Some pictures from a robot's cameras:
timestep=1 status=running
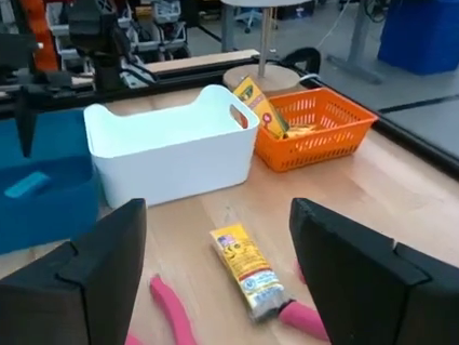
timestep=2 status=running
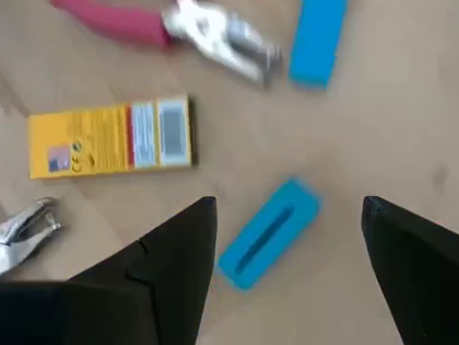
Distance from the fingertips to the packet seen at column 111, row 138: 12.4 centimetres.
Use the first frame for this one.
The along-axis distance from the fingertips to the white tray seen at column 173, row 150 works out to 25.1 centimetres.
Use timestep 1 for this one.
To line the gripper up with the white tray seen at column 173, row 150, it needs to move 2.3 centimetres left.
